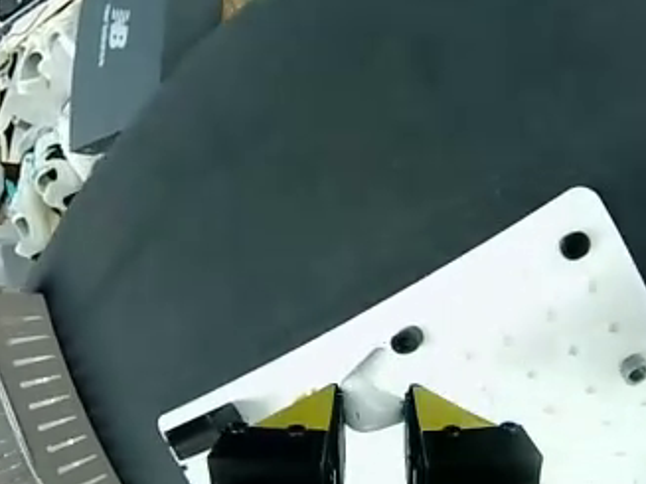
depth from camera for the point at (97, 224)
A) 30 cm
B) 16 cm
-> A
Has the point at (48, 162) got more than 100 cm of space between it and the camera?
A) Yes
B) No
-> B
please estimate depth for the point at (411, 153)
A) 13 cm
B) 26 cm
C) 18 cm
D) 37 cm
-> C
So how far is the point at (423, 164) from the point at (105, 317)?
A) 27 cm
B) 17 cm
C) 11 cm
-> A
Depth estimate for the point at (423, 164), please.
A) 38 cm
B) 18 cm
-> B
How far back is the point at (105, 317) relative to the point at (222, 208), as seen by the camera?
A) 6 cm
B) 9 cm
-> A
